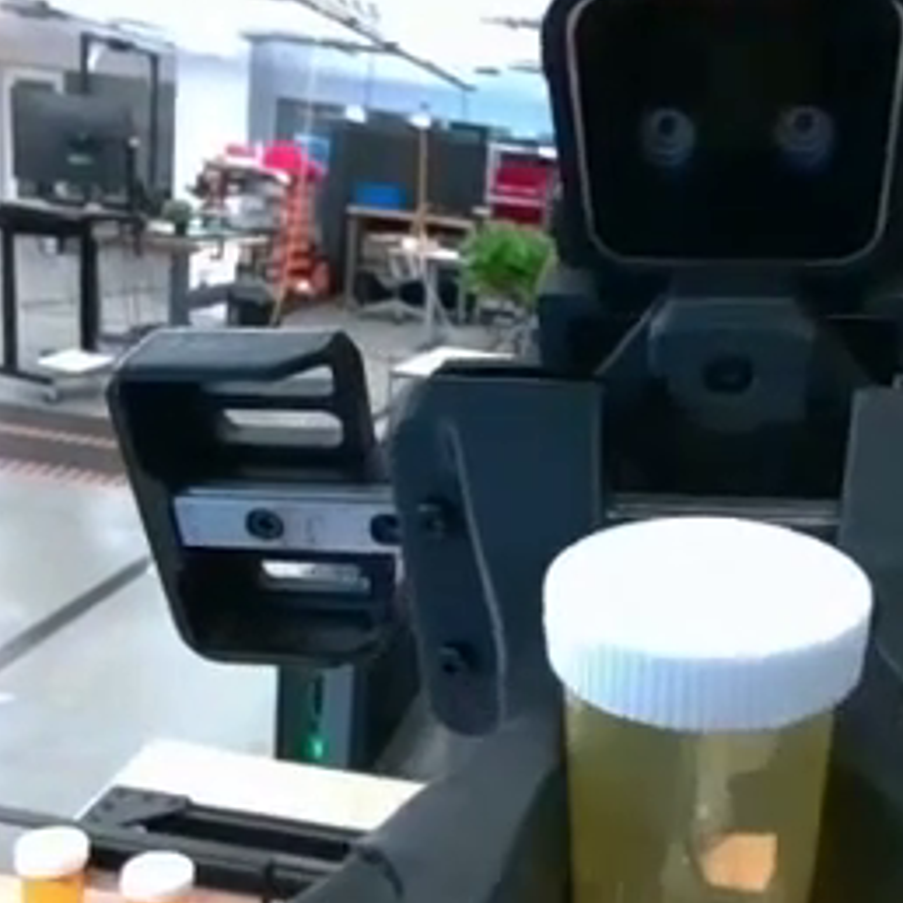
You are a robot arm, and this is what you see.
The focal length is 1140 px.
**Is the ribbed white cap at pixel (708,610) small enough across to fit a 0.4 in opening? Write 1 for yes and 0 for no.**
0

**How far away from the viewer does the ribbed white cap at pixel (708,610) sit?**
3.6 in

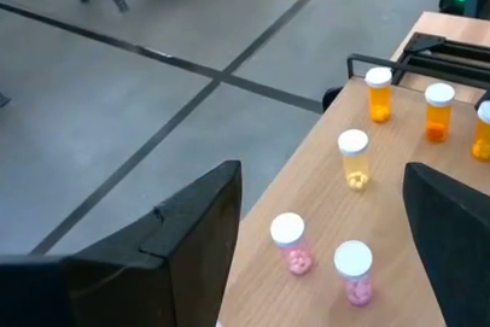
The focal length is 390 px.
**Is the white cap at pixel (353,253) small enough across to fit a 0.6 in opening? Write 1 for yes and 0 for no.**
0

**How far away from the viewer does the pink bottle at pixel (287,226) sit?**
11.9 in

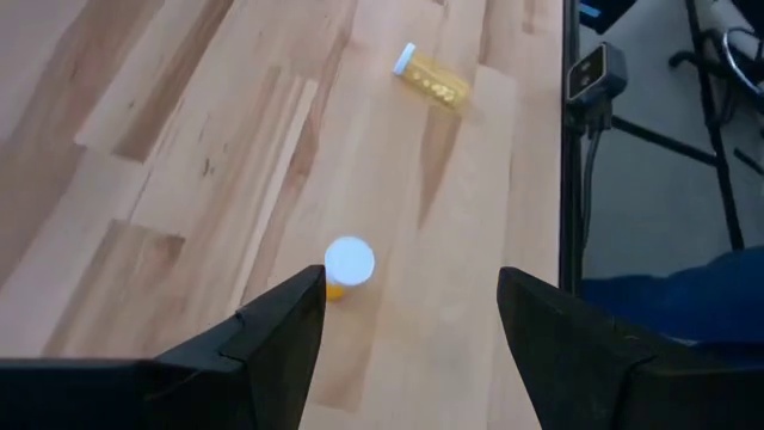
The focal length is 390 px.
**How far away from the viewer does the yellow bottle at pixel (418,69) sit?**
13.6 in

